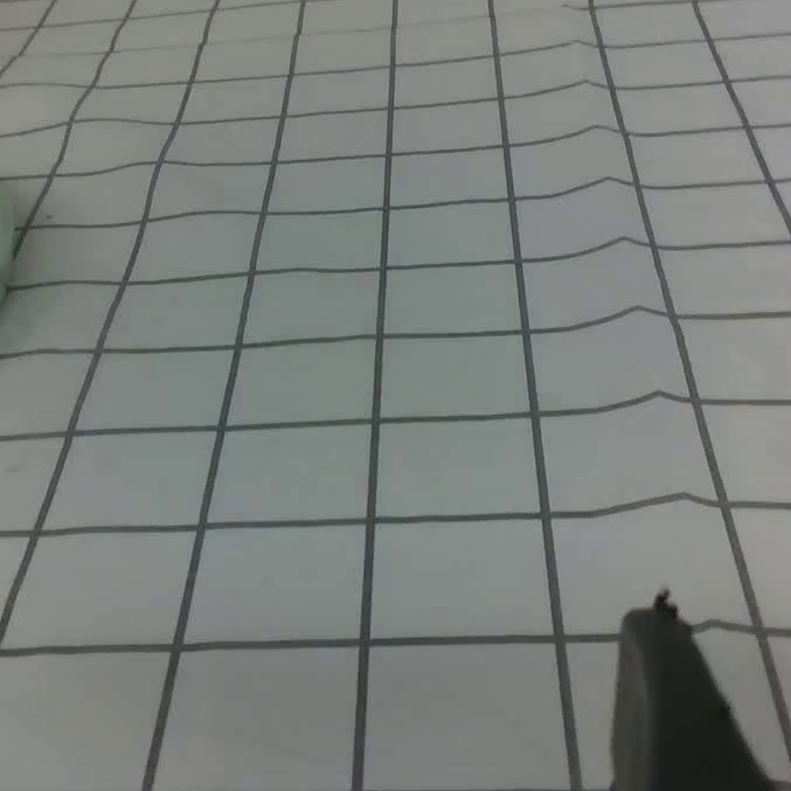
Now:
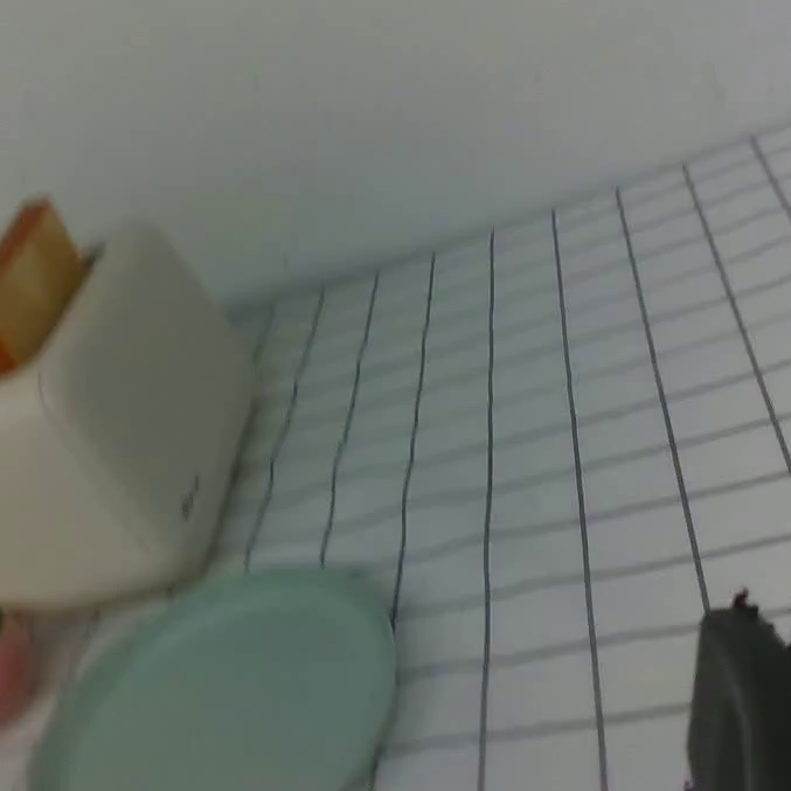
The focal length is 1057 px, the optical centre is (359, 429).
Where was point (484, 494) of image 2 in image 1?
[169, 126]
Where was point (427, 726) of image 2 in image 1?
[34, 333]
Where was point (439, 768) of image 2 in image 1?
[38, 371]
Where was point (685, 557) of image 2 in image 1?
[372, 213]
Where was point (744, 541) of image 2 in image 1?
[441, 205]
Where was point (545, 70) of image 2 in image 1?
out of view
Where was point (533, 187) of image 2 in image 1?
out of view
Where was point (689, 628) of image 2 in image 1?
[361, 273]
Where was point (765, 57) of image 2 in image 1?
out of view
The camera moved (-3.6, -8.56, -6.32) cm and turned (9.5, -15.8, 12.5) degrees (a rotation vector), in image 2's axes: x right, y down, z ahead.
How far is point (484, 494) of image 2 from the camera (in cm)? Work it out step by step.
In image 1: (169, 126)
Lens distortion: small
Corrected for the turn = (169, 126) rotated by (-9.5, 15.8, -12.5) degrees = (423, 326)
Parallax in y = 326 − 494 = -168 px
Pixels from centre = 326 − 429 = -103 px
Depth = (focal length × move down − pixels from centre × move ahead) ÷ parallax = (1057 × (-8.56) − (-103) × (-6.32)) ÷ (-168) = (-9047.92 − 650.96) ÷ (-168) = -9698.88 ÷ (-168) = 57.7 cm
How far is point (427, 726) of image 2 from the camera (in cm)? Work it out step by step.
In image 1: (34, 333)
Lens distortion: small
Corrected for the turn = (34, 333) rotated by (-9.5, 15.8, -12.5) degrees = (340, 547)
Parallax in y = 547 − 726 = -179 px
Pixels from centre = 547 − 429 = 118 px
Depth = (focal length × move down − pixels from centre × move ahead) ÷ parallax = (1057 × (-8.56) − 118 × (-6.32)) ÷ (-179) = (-9047.92 − (-745.76)) ÷ (-179) = -8302.16 ÷ (-179) = 46.4 cm
